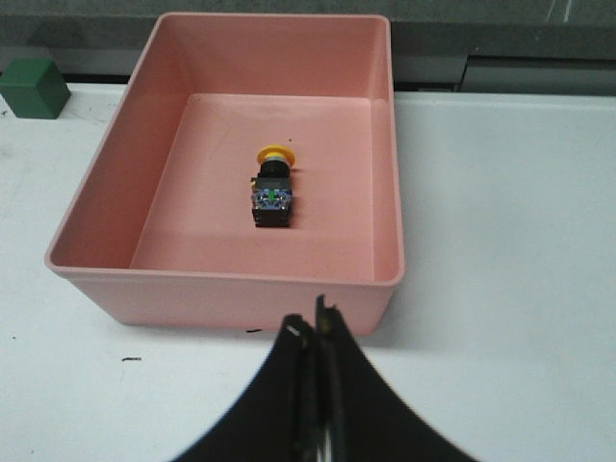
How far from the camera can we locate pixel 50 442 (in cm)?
35.1

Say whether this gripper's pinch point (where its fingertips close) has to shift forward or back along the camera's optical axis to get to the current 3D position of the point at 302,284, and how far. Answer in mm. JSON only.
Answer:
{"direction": "forward", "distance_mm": 192}

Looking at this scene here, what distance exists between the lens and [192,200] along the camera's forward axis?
477mm

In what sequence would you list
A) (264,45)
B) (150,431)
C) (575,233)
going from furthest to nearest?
1. (264,45)
2. (575,233)
3. (150,431)

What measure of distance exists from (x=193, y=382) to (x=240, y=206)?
0.570 ft

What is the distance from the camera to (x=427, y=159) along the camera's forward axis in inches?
20.01

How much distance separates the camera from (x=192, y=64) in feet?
1.770

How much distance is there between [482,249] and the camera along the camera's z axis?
0.440m

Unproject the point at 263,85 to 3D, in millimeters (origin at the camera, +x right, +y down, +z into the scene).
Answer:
(-49, -158, 556)

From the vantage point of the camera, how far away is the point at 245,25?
1.628 feet

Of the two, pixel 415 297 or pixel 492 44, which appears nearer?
pixel 415 297

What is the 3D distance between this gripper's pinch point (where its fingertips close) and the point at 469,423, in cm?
28.7

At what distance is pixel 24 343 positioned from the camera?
1.298 feet

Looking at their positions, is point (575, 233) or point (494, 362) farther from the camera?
point (575, 233)

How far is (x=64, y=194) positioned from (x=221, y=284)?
0.266 meters

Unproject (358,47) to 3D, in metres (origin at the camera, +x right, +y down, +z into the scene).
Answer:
(0.057, -0.184, 0.510)

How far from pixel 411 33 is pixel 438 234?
22.4 centimetres

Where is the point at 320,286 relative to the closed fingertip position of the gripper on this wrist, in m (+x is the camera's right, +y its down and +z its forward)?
(0.007, 0.012, 0.193)

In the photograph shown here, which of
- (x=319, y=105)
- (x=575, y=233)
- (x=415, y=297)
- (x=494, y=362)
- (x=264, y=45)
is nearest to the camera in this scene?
(x=494, y=362)

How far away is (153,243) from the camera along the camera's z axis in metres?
0.446

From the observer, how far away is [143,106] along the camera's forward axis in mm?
456

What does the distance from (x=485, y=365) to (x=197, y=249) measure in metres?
0.265

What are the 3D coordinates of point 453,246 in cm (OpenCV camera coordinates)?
(13.9, 2.5, 44.3)

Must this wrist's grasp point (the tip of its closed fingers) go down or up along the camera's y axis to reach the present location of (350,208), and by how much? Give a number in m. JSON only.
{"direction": "up", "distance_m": 0.043}

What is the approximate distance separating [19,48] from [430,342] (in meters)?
0.558

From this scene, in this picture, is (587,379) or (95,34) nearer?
(587,379)

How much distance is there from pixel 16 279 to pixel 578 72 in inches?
24.61
